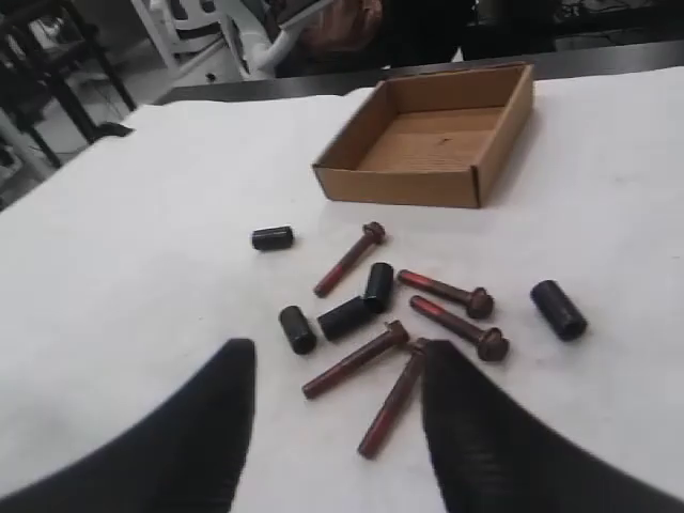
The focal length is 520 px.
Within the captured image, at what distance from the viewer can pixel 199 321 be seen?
0.42m

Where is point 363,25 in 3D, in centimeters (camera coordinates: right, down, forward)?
(6.0, -62.3, 157.2)

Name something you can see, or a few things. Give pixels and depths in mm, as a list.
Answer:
- bolts (356, 359): 327 mm

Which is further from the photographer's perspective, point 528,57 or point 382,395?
point 528,57

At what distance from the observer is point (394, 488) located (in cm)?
26.9

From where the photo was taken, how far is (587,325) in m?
0.29

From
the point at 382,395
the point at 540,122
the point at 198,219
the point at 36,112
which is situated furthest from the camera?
the point at 36,112

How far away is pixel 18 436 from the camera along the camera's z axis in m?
0.38

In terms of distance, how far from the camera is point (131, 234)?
562 mm

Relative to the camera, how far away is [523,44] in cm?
168.6

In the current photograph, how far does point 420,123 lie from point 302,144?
0.14 m

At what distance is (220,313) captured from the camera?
1.367 feet

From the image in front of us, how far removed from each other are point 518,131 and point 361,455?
30.8 cm

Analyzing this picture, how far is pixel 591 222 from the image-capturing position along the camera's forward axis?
360 millimetres

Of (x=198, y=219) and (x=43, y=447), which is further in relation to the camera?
(x=198, y=219)

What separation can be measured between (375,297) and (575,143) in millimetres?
219

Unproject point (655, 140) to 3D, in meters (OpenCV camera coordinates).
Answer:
(0.236, -0.070, 0.400)

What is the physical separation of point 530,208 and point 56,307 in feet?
1.43
